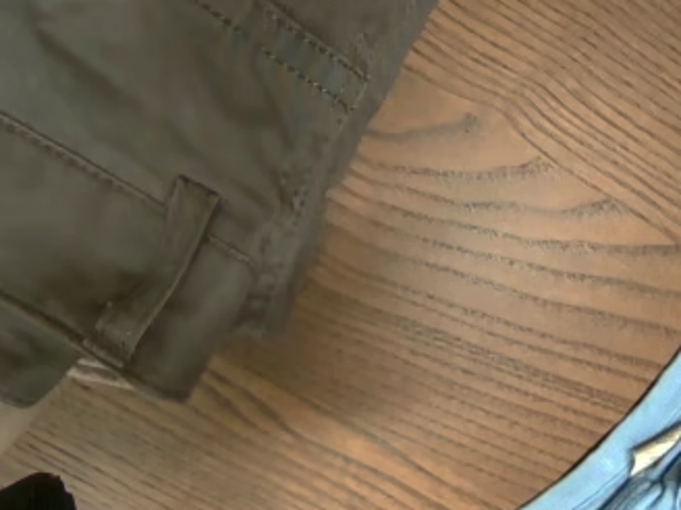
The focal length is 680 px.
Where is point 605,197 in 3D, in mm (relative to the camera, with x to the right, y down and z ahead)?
(100, -21, 246)

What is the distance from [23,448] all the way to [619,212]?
0.235 meters

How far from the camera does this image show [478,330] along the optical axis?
0.818 ft

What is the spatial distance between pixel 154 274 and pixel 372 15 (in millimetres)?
81

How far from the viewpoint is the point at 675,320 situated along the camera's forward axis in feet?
0.824

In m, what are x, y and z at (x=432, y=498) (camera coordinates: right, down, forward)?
(0.036, 0.094, 0.255)

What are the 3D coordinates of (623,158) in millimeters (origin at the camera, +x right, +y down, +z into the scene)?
(106, -36, 245)

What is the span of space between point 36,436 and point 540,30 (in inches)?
9.16

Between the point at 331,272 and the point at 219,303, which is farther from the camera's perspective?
the point at 331,272

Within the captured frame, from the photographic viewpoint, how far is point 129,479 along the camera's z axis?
251 mm

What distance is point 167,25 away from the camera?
0.521ft

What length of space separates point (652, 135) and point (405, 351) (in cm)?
12.3

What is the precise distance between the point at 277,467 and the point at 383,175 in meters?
0.115

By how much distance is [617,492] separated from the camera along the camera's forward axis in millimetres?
254

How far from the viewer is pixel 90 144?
0.161 m

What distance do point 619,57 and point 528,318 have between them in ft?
0.335

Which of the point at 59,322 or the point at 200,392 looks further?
the point at 200,392

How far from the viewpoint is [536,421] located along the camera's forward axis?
9.98 inches

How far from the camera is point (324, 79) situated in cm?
16.4

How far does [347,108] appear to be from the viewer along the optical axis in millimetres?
170

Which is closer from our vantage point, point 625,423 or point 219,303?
point 219,303
